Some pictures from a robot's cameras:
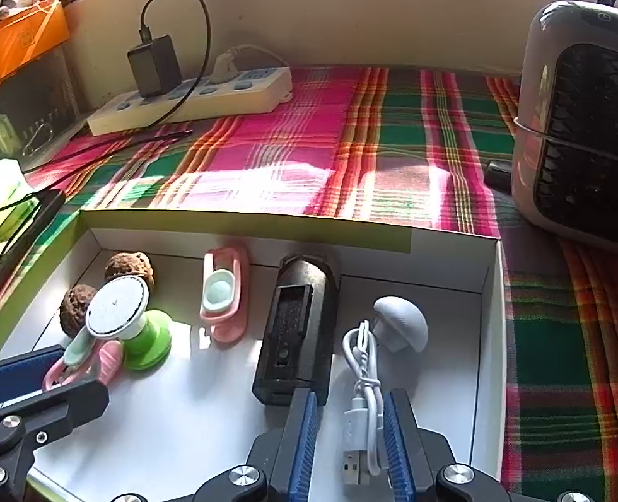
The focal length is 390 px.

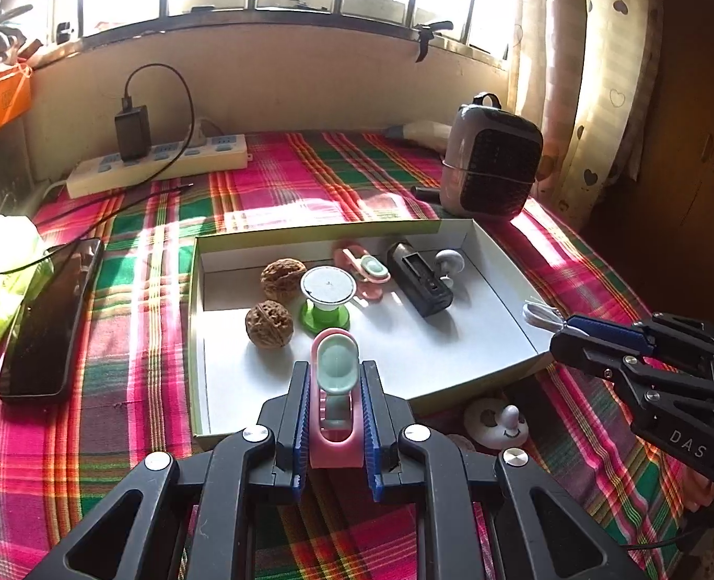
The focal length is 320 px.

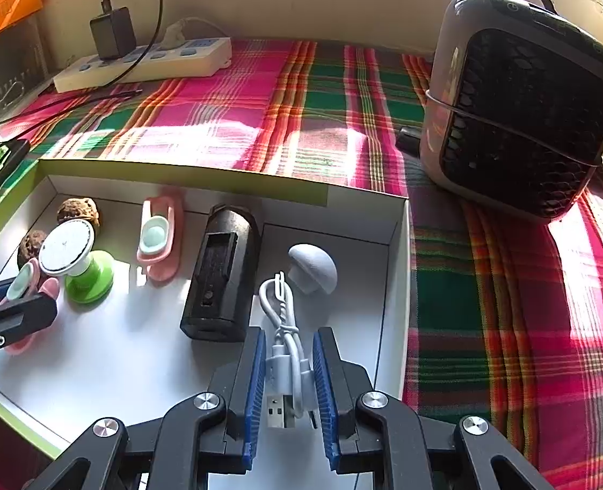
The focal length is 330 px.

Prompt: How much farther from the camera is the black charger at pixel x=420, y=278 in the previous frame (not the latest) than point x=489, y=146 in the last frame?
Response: 0.076 m

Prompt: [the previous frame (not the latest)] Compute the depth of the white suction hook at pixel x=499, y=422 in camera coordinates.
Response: 0.159 m

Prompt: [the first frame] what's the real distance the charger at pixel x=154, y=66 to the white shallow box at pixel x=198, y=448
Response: 0.395 m

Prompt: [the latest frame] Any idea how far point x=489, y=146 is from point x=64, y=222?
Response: 0.244 m

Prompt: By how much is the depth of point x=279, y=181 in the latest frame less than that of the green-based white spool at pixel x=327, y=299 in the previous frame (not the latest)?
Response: 0.034 m

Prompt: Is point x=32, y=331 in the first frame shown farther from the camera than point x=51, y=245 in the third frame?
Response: yes

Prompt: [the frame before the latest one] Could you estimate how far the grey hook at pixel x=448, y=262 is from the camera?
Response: 0.260 m

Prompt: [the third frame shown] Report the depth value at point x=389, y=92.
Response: 0.300 m

